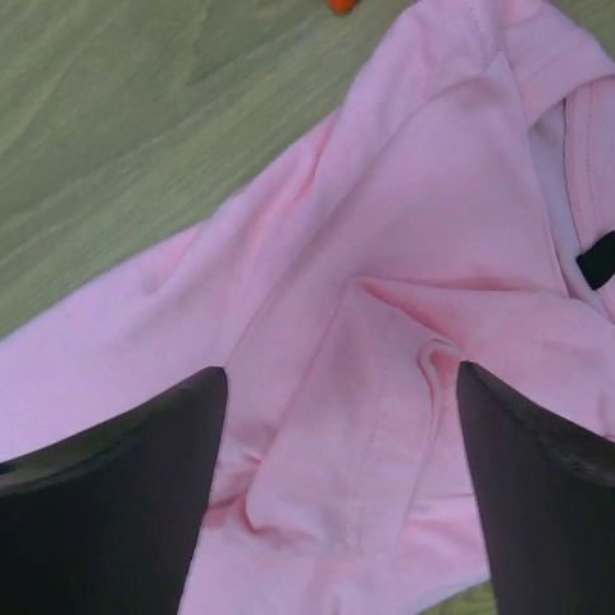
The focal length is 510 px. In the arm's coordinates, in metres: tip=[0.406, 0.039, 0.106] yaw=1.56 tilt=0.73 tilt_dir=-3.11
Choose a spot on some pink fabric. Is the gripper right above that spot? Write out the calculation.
Pink fabric: pixel (405, 244)
Going straight down, the gripper lands at: (354, 330)
Gap right in the image: about 0.023 m
Gap up in the image: about 0.038 m
Image right, in the arm's axes = (cos(yaw), sin(yaw)) = (cos(1.56), sin(1.56)) = (0.011, 1.000)
Image up, in the arm's axes = (-sin(yaw), cos(yaw)) = (-1.000, 0.011)
Move = gap right * image right + gap up * image up = 0.023 * (0.011, 1.000) + 0.038 * (-1.000, 0.011) = (-0.038, 0.023) m
New position = tip + move = (0.406, 0.039) + (-0.038, 0.023) = (0.368, 0.062) m
Length of the move = sqrt((-0.038)^2 + 0.023^2) = 0.044 m
Lined up (within 0.02 m)? 0.044 >= 0.02, so no
